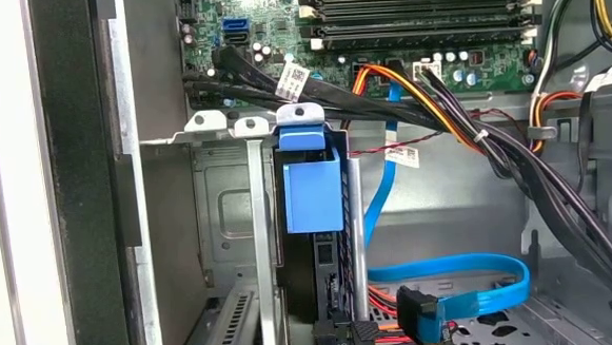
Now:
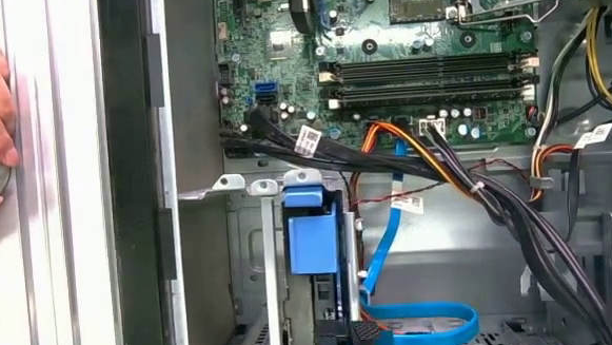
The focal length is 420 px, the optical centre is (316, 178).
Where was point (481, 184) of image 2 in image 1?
[485, 132]
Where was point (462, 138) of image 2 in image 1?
[457, 86]
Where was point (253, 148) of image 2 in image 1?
[224, 93]
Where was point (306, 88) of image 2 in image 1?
[282, 26]
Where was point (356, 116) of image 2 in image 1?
[341, 59]
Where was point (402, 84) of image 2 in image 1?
[392, 24]
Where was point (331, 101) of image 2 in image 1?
[313, 41]
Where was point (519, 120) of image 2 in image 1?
[516, 66]
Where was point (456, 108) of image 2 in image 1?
[451, 51]
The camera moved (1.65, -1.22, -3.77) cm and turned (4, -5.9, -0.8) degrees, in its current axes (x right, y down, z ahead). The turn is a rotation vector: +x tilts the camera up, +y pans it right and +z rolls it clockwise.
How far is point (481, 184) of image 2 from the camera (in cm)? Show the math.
Same point in image 1: (485, 132)
Lens distortion: small
Corrected for the turn = (485, 132) rotated by (-4, 5.9, 0.8) degrees = (537, 163)
Disparity in x = 537 - 481 = 56 px
Pixels from centre = 537 - 316 = 221 px
Depth = (focal length * move right - pixels from centre * move ahead) / disparity = (420 * 1.65 - 221 * (-3.77)) / 56 = (693 - (-833.17)) / 56 = 1526.17 / 56 = 27.3 cm
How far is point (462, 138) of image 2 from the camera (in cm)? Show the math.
Same point in image 1: (457, 86)
Lens distortion: small
Corrected for the turn = (457, 86) rotated by (-4, 5.9, 0.8) degrees = (506, 116)
Disparity in x = 506 - 462 = 44 px
Pixels from centre = 506 - 316 = 190 px
Depth = (focal length * move right - pixels from centre * move ahead) / disparity = (420 * 1.65 - 190 * (-3.77)) / 44 = (693 - (-716.3)) / 44 = 1409.3 / 44 = 32.0 cm
